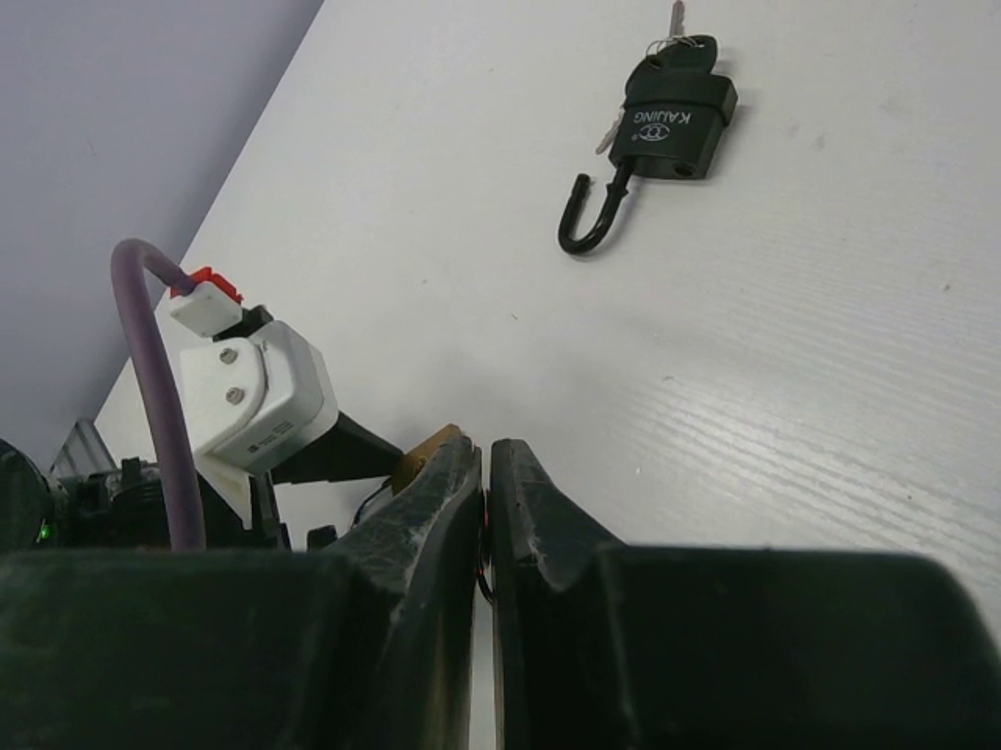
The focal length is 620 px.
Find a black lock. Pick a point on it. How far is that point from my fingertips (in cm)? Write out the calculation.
Where the fingertips would meet: pixel (486, 447), depth ≈ 14.9 cm
Black lock: pixel (679, 105), depth ≈ 31.4 cm
Forward = object depth - fingertip depth = 31.4 - 14.9 = 16.5 cm
Right of the fingertips ≈ 9.7 cm
Down from the fingertips ≈ -15.5 cm
Straight-line distance = √(forward² + right² + down²) = √(16.5² + 9.7² + (-15.5)²) = 24.6 cm
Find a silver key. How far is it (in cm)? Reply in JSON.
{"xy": [602, 144], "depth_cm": 37.1}
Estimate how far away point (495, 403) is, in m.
0.35
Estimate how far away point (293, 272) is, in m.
0.54
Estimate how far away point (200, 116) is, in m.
0.70
